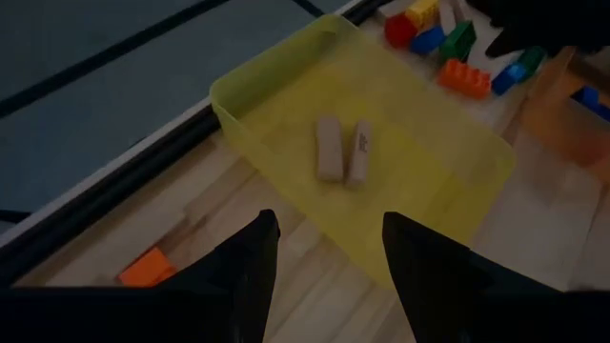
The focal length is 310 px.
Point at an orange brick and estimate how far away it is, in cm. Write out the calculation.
Location: (464, 79)
Edges: (441, 69), (490, 89)
Apparent span = √((490 - 441)² + (89 - 69)²) = 53 px
Physical span ≈ 7.0 cm
Depth = focal length · physical span / apparent span = 310 · 7.0 / 53 = 40.9 cm
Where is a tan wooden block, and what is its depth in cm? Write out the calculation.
Location: (329, 125)
Edges: (318, 148), (341, 148)
Apparent span = 341 - 318 = 23 px
Physical span ≈ 2.5 cm
Depth = focal length · physical span / apparent span = 310 · 2.5 / 23 = 33.7 cm
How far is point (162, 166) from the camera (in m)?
0.294
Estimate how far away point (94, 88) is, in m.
1.270
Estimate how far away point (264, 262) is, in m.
0.080
